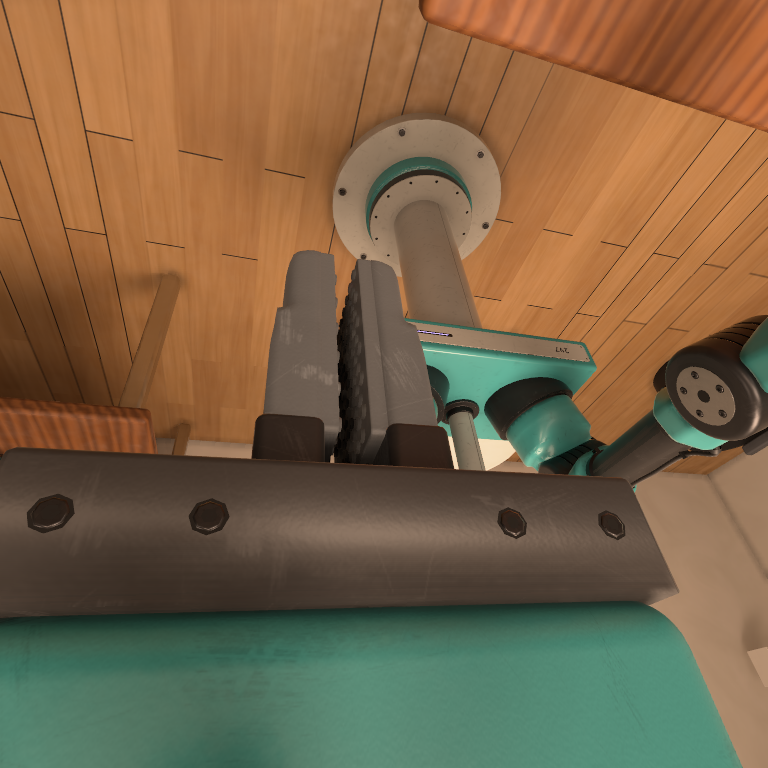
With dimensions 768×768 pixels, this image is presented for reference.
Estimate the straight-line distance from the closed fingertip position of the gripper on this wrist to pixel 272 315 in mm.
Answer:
1790

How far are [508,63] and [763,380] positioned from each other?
46.10 inches

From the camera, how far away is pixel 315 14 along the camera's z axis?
1.123 m

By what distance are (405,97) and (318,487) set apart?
1.458 meters

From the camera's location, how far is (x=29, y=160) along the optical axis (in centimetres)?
132.4

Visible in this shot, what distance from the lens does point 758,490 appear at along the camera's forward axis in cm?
301.7

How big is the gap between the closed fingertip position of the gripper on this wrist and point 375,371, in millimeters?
42

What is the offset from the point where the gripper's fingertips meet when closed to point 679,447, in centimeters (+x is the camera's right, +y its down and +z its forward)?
(39.8, 10.3, 47.5)

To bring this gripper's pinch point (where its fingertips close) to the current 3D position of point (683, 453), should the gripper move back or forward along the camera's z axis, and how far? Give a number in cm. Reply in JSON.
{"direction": "forward", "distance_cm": 48.6}

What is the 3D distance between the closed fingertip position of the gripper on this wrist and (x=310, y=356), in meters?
0.042

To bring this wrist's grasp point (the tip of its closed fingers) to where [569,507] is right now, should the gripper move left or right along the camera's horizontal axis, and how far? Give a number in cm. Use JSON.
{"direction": "right", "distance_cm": 4.4}

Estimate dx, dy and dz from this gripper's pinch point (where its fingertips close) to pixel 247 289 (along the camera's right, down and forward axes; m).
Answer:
(-0.496, -0.333, 1.610)

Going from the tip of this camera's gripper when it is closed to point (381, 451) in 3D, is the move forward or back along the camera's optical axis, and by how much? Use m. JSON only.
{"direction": "back", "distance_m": 0.043}

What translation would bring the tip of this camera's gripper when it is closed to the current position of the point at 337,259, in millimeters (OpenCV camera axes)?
(-153, -427, 1542)

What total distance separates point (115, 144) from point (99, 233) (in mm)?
323

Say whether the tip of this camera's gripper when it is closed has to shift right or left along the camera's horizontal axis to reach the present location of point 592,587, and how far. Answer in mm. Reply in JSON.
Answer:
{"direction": "right", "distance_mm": 44}

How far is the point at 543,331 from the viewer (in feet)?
6.736

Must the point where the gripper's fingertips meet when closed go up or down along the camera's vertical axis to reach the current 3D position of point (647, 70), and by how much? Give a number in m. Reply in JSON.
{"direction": "up", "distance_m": 0.365}

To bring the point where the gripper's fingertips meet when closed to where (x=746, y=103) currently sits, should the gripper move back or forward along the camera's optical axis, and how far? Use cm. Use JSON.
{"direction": "forward", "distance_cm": 48.3}

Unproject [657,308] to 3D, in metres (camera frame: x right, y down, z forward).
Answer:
(1.177, -0.325, 2.003)
